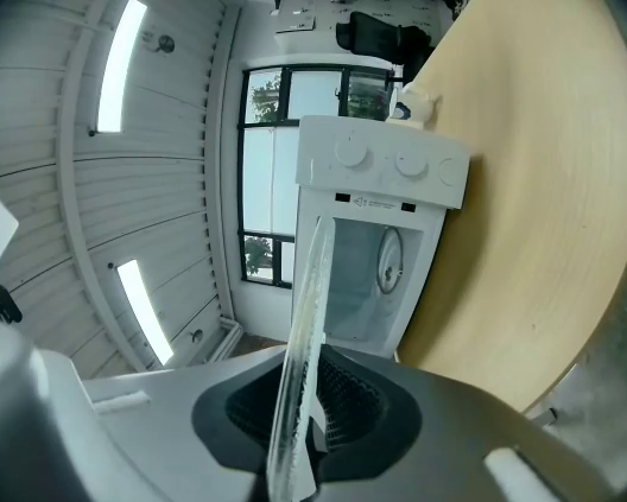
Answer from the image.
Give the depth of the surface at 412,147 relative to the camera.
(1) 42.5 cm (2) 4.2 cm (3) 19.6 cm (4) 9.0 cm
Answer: (3)
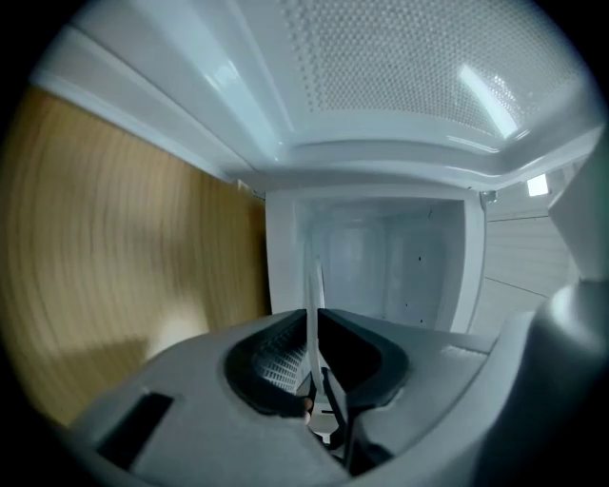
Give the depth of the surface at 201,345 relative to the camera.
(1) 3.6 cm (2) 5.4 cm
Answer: (2)
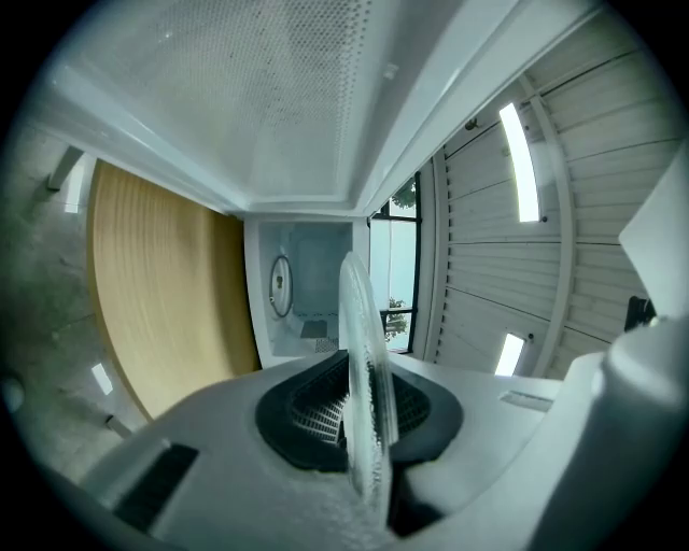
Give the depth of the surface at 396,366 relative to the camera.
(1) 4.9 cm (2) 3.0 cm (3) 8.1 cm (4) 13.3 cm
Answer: (3)
